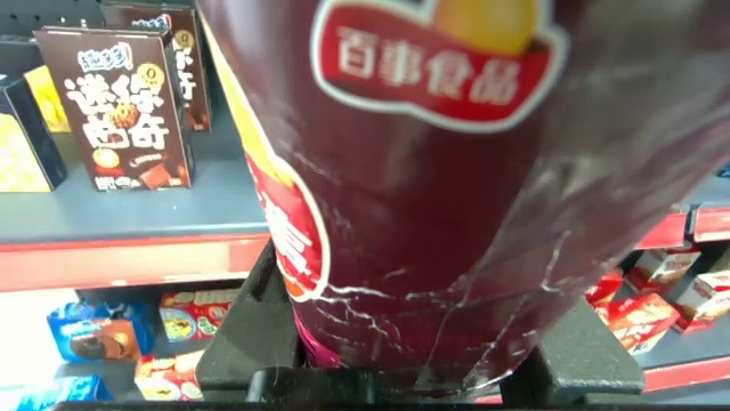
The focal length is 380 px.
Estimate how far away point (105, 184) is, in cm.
35.8
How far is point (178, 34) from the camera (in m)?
0.407
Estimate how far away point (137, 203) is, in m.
0.354
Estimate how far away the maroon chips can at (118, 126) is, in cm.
33.5
